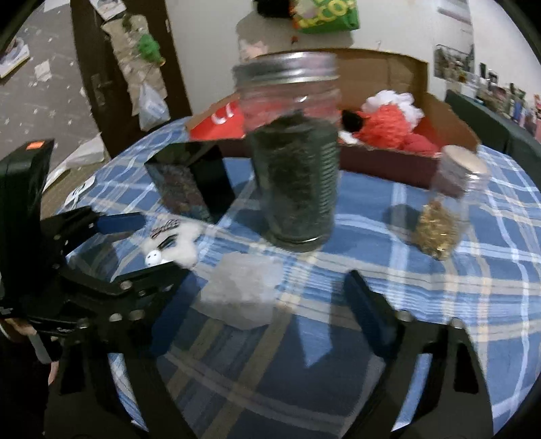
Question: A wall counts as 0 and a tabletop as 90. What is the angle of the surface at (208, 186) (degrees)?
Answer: 2

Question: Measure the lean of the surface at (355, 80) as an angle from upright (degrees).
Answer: 1

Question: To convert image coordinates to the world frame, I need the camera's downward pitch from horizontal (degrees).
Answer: 44

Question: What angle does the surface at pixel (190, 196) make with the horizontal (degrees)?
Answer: 90

